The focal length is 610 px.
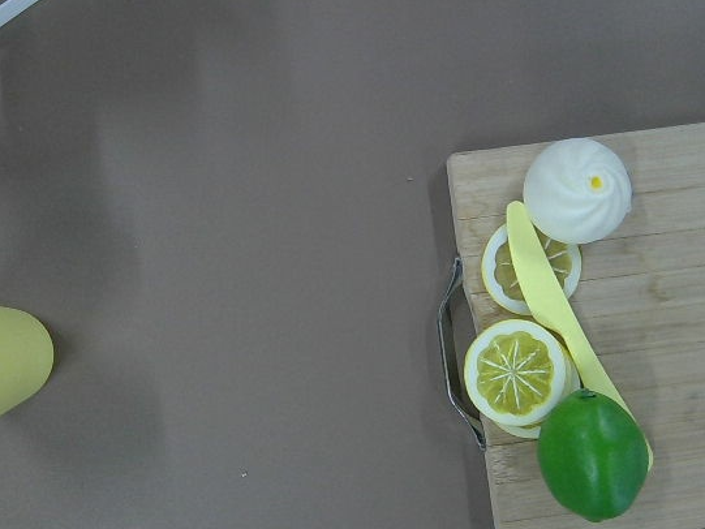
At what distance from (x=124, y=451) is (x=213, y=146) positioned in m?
0.195

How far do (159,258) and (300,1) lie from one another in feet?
0.606

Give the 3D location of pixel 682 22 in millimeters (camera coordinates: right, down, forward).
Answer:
(209, -153, 375)

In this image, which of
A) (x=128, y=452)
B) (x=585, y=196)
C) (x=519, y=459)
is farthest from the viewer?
(x=128, y=452)

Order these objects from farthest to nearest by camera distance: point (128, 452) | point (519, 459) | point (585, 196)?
point (128, 452), point (519, 459), point (585, 196)

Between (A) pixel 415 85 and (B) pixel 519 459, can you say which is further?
(A) pixel 415 85

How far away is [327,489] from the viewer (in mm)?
370

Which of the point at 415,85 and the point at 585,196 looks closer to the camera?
the point at 585,196

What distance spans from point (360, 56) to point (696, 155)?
0.215 m

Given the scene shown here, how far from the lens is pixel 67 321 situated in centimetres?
38.1

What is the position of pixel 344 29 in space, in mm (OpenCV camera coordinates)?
(-5, -149, 384)

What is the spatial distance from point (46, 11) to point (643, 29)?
380 millimetres

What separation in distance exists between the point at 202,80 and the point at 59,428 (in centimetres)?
23.3

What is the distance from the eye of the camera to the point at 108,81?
0.388 meters

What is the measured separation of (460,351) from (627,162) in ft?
0.499

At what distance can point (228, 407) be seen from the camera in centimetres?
37.5

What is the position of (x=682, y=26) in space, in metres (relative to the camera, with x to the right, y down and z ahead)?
(0.209, -0.151, 0.375)

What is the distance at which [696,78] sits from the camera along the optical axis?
0.373m

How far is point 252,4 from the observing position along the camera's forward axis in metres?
0.387

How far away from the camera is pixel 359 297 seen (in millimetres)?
375

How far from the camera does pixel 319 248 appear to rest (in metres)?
0.377

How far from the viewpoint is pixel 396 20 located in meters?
0.383
